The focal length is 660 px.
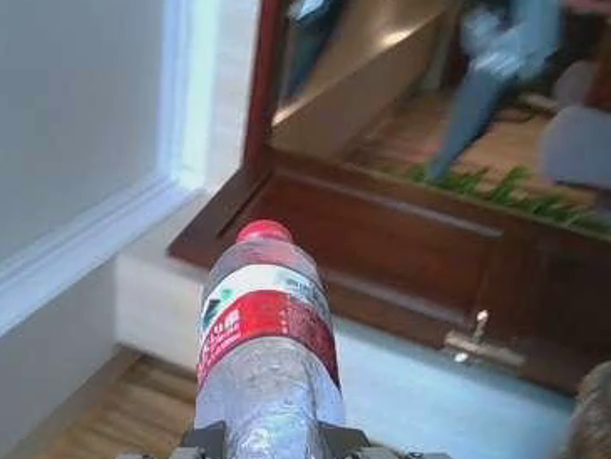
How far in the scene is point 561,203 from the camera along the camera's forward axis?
2.034 m

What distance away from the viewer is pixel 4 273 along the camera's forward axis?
197.2 cm

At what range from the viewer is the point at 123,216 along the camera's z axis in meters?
2.398

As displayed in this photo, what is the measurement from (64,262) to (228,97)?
0.840 m

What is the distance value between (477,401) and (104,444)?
144.1 centimetres

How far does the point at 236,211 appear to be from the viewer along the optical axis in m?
2.220

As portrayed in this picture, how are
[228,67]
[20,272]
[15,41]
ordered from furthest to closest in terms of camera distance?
1. [228,67]
2. [20,272]
3. [15,41]

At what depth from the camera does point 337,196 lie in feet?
7.382

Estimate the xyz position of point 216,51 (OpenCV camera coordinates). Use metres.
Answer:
(-0.316, -0.623, 2.359)

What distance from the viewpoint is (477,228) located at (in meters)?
2.125

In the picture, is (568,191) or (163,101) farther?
(163,101)

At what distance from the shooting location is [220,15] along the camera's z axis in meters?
2.296

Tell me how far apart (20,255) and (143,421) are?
922mm

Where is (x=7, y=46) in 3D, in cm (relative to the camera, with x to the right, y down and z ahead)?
(-78.4, -48.3, 170.8)

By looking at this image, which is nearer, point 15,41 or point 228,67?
point 15,41

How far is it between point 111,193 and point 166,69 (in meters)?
0.491

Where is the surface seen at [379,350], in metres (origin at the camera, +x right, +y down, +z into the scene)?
(0.235, 0.393, 2.133)

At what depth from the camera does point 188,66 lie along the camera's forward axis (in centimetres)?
242.0

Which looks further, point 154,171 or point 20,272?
point 154,171

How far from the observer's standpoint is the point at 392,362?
2.128m

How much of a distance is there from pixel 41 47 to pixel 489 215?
55.63 inches

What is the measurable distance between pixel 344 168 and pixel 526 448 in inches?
42.15

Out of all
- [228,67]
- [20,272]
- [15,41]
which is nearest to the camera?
[15,41]
